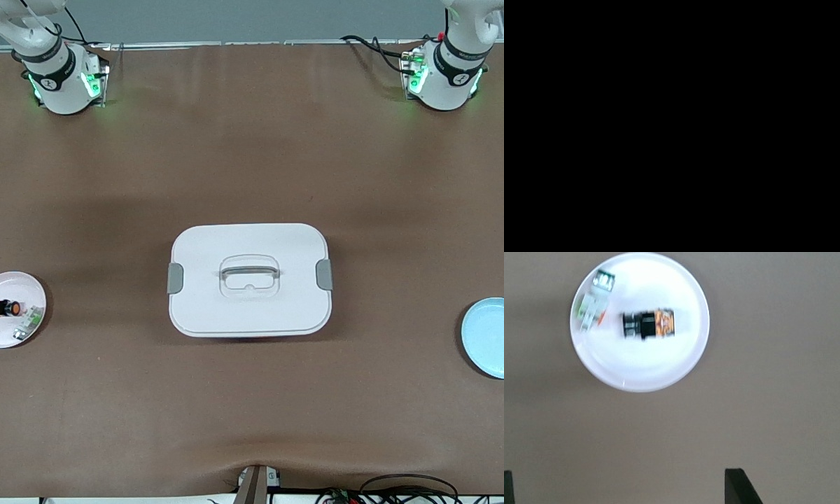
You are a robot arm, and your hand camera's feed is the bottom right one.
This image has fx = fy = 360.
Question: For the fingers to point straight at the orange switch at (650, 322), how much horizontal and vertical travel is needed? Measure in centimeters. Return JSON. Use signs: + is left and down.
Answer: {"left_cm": -2.4, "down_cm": -5.3}

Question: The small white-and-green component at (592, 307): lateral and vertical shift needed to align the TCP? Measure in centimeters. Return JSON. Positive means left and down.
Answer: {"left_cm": 5.0, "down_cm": -7.4}

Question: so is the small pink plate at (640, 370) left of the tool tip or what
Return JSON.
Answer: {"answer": false}

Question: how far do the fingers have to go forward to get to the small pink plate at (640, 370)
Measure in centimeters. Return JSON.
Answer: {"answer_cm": 34.2}

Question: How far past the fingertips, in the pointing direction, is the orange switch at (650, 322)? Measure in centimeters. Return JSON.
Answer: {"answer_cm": 31.5}

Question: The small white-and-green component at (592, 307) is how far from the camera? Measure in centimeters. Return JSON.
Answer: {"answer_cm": 45.5}

